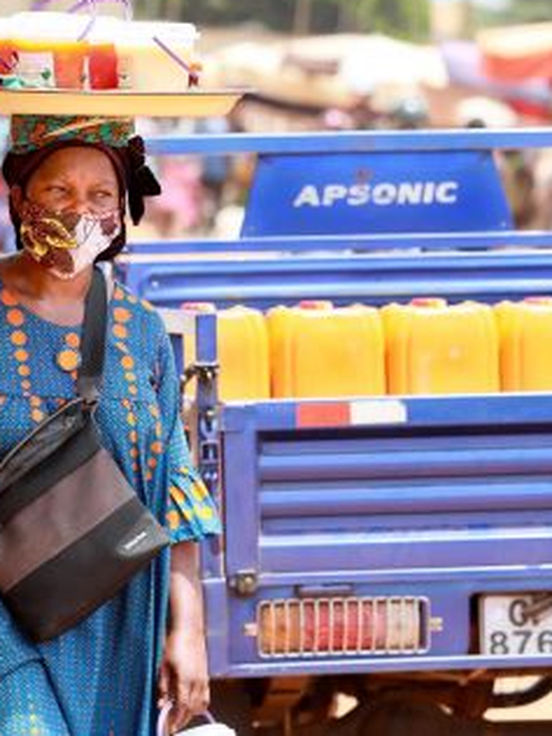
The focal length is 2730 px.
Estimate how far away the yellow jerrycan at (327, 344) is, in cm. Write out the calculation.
Edges: (270, 350), (385, 350)
Physical size ~ 29.0 cm
Size in the image = 385 - 270 = 115 px
Depth = focal length * physical size / size in the image = 2730 * 29.0 / 115 = 688.4 cm
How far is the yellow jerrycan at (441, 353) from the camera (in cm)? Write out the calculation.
Edges: (385, 347), (499, 347)
Physical size ~ 28.9 cm
Size in the image = 499 - 385 = 114 px
Depth = focal length * physical size / size in the image = 2730 * 28.9 / 114 = 692.1 cm
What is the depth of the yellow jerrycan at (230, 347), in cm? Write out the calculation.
Edges: (230, 308), (230, 401)
Physical size ~ 23.2 cm
Size in the image = 401 - 308 = 93 px
Depth = focal length * physical size / size in the image = 2730 * 23.2 / 93 = 681.0 cm
